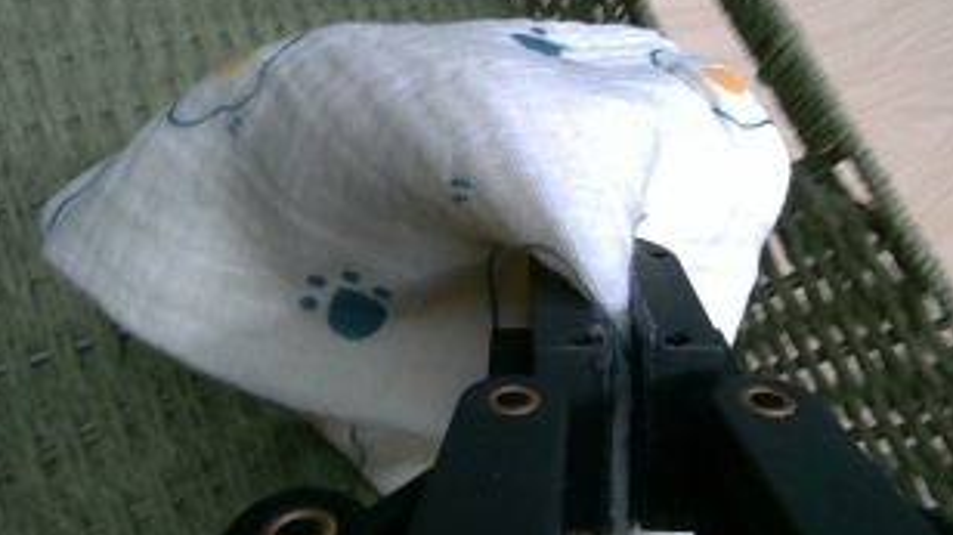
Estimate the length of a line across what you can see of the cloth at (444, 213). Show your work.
True size ≈ 12.4 cm
Edge pixels: (153, 343), (741, 82)
Apparent size = sqrt((741 - 153)^2 + (343 - 82)^2) = 643 px
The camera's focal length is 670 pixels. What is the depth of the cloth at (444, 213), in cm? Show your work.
Depth = focal length * true size / apparent size = 670 * 12.4 / 643 = 12.9 cm
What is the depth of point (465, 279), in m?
0.115
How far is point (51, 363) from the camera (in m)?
0.198
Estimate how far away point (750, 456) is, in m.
0.064
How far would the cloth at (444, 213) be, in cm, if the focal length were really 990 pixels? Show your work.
Depth = focal length * true size / apparent size = 990 * 12.4 / 643 = 19.1 cm
